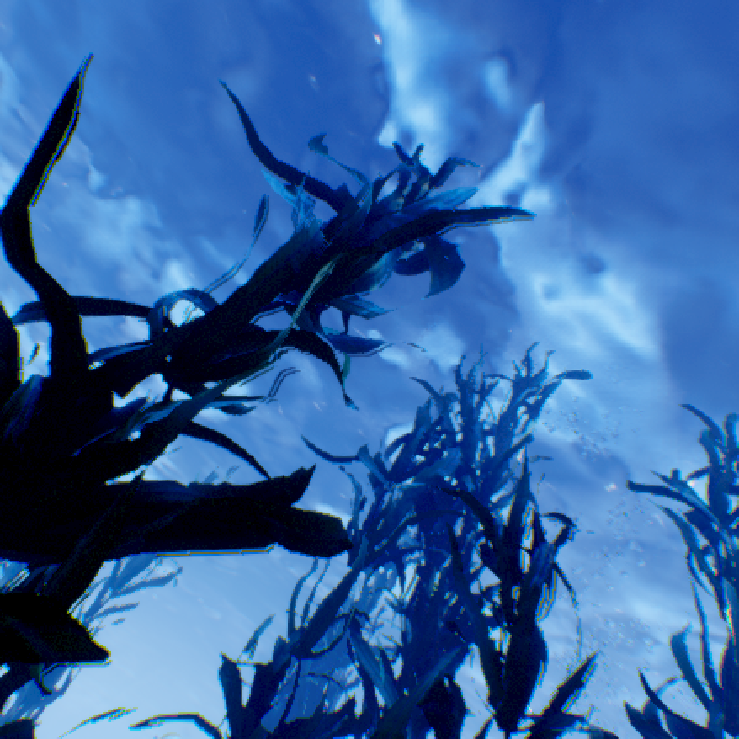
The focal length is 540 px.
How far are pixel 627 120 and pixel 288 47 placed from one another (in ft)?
17.3

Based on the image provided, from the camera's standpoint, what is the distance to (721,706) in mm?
3144

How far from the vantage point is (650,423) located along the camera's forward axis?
10.8 m

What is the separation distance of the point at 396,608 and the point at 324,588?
17058 millimetres

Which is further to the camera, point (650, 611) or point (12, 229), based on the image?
point (650, 611)

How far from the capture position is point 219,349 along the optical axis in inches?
65.6

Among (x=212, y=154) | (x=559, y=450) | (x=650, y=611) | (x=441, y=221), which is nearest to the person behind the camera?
(x=441, y=221)

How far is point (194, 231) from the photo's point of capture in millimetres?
11658

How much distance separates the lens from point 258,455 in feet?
53.0

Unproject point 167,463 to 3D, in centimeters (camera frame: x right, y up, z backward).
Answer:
(-722, -332, -1851)

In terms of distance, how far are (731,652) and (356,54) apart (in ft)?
28.2

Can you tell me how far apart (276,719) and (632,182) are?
880 cm

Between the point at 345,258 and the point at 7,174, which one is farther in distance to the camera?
the point at 7,174

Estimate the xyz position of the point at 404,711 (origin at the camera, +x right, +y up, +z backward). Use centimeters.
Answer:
(12, -125, -201)

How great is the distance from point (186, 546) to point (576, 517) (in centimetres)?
1287

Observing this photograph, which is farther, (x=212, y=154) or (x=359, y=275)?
(x=212, y=154)

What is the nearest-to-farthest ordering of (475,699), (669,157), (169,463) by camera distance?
1. (669,157)
2. (169,463)
3. (475,699)

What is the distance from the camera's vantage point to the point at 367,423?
1354cm

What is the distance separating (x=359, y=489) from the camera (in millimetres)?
4055

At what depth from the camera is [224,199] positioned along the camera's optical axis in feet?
35.6

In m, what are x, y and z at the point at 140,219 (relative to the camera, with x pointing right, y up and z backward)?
(-5.35, 3.47, -11.98)

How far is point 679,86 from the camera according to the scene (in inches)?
291

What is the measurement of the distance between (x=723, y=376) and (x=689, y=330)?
1072 mm
